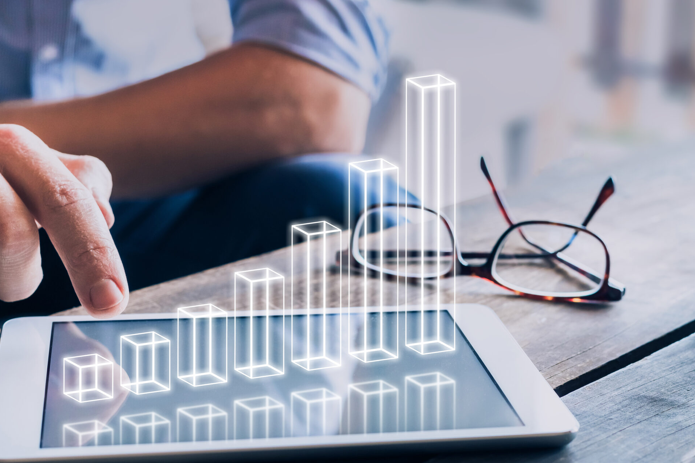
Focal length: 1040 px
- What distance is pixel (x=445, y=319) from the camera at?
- Looks like 43.9 centimetres.
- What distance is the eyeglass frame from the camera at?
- Looks like 50.1 centimetres.
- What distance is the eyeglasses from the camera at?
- Looks like 51.9 centimetres.
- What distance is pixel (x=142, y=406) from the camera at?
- Looks like 37.0 centimetres.
